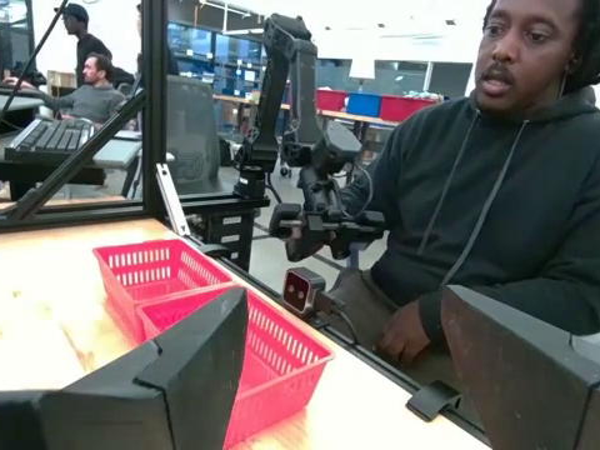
I want the one farther from the camera, the surface at (444, 81) or the surface at (175, 346). Answer in a sentence. -> The surface at (444, 81) is the more distant one.
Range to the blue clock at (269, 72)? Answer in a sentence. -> I can't spot any blue clock.
The seated person at (503, 214) nearer to the lens than the surface at (214, 64)? Return a boolean. -> true
